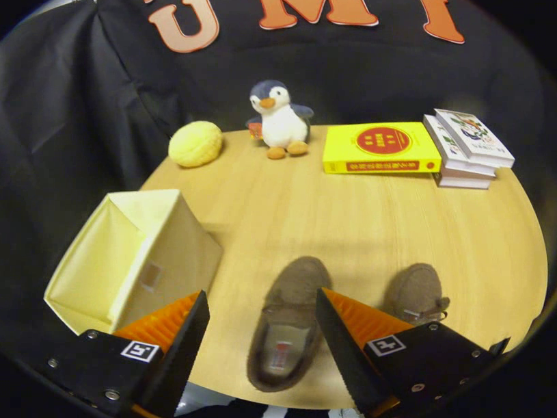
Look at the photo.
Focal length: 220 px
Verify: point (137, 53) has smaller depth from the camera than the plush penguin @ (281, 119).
no
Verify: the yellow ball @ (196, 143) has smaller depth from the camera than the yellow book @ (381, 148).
no
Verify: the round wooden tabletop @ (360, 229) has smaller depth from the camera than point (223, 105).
yes
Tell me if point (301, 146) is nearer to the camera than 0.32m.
no
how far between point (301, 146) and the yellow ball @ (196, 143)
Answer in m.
roughly 0.293m
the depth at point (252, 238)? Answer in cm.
roughly 43.0cm
